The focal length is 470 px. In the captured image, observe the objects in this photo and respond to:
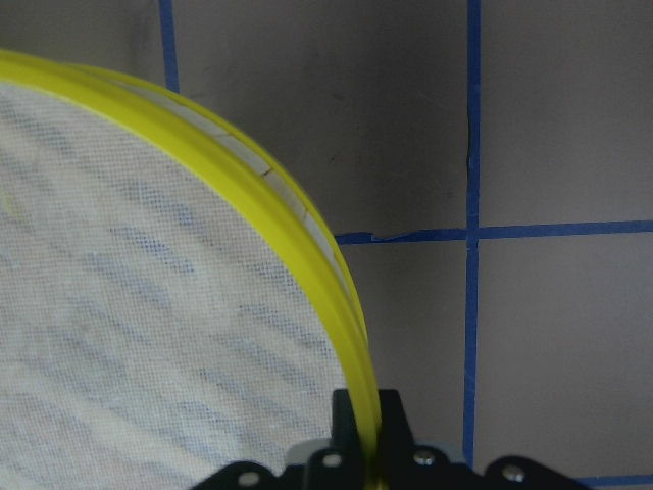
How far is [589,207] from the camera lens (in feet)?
1.269

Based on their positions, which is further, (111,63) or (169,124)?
(111,63)

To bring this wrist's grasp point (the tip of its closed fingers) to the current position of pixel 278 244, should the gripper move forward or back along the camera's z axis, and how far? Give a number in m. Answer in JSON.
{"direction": "back", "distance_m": 0.042}

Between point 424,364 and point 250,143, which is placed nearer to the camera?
point 250,143

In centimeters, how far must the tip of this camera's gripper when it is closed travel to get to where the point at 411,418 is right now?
28.7

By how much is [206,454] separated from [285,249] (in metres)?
0.091

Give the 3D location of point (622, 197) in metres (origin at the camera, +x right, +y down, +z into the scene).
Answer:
(0.238, -0.036, 0.385)

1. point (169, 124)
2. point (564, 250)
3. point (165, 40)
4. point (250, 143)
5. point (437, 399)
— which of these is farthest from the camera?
point (437, 399)

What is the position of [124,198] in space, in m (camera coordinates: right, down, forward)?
(-0.064, -0.013, 0.145)

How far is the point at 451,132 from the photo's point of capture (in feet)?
1.235

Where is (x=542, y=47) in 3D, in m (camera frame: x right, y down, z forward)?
(0.162, -0.151, 0.364)

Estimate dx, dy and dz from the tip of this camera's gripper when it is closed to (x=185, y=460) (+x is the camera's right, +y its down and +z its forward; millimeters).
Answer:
(-62, 16, 5)

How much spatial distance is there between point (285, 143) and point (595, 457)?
39.6cm

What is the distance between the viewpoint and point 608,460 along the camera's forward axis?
42.9cm

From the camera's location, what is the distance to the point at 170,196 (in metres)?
0.143

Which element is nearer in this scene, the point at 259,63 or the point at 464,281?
the point at 259,63

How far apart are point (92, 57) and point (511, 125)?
33.5 cm

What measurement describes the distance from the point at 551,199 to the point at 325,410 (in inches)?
12.03

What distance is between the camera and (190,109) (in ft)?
0.412

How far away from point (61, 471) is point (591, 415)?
422 millimetres

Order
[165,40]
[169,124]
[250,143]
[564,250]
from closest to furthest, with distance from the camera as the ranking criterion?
[169,124] < [250,143] < [165,40] < [564,250]

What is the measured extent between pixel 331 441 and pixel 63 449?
10.2 cm

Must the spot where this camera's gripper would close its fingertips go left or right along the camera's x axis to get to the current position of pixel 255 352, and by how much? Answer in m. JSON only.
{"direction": "left", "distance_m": 0.036}

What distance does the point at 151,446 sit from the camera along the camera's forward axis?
16.3cm

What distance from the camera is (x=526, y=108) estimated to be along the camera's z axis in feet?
1.223

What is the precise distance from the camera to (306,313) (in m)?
0.150

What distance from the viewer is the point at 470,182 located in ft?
1.258
